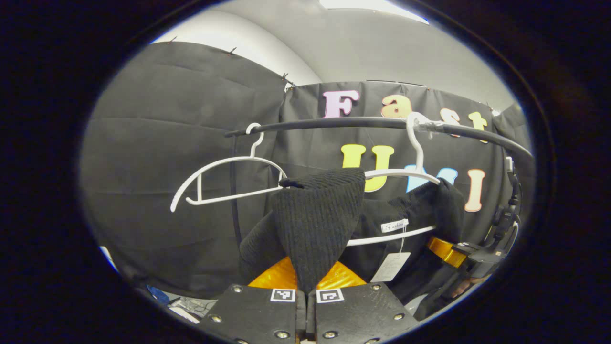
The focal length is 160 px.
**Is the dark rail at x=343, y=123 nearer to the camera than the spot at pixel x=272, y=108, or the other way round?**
the dark rail at x=343, y=123

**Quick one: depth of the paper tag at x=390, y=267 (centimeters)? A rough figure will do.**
19 cm

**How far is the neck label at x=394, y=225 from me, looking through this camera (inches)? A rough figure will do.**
8 in

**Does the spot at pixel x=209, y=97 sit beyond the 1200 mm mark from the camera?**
no

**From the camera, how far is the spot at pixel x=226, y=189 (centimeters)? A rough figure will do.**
85 cm

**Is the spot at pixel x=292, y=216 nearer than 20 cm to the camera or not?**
yes

